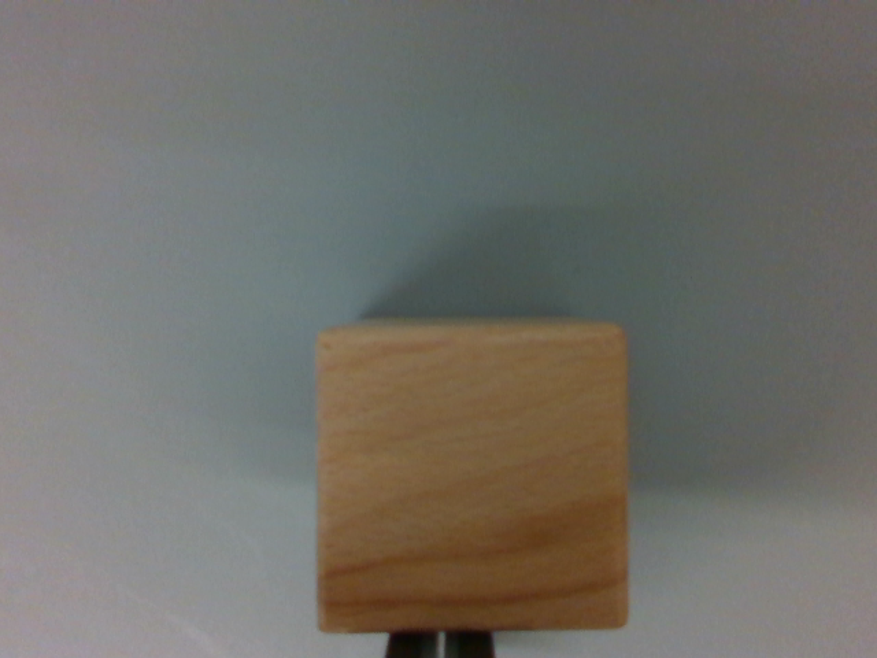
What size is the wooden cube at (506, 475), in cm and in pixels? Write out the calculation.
Real size ≈ 4.2 cm
Opposite edges: (318, 475), (626, 475)
Apparent size = 626 − 318 = 308 px
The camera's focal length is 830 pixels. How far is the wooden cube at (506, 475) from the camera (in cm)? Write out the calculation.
Distance = focal length × real size / apparent size = 830 × 4.2 / 308 = 11.3 cm
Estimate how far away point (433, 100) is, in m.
0.16
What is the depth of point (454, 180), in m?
0.16
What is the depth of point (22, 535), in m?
0.16
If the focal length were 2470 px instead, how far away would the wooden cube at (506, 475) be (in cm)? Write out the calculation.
Distance = focal length × real size / apparent size = 2470 × 4.2 / 308 = 33.7 cm
